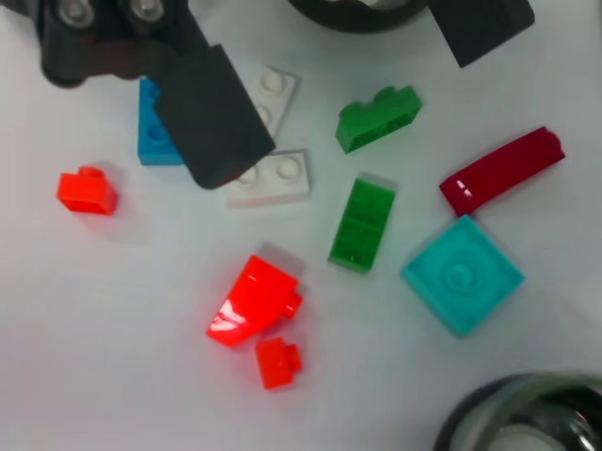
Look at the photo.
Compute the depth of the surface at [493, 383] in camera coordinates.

20.6 centimetres

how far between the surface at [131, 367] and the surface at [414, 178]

12.6 centimetres

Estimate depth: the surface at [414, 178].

22.3 centimetres

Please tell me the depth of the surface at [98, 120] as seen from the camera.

21.9 centimetres

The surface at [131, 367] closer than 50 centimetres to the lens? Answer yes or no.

yes

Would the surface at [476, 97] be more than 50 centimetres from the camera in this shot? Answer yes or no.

no

